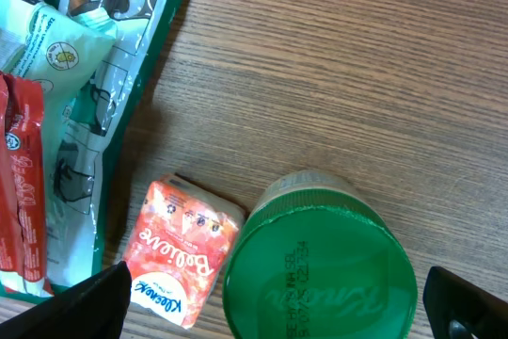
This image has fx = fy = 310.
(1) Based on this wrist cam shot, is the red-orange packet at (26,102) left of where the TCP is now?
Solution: yes
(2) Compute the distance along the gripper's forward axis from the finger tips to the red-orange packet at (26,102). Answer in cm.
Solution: approx. 5 centimetres
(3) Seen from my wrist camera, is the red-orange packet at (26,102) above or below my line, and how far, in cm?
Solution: up: 5 centimetres
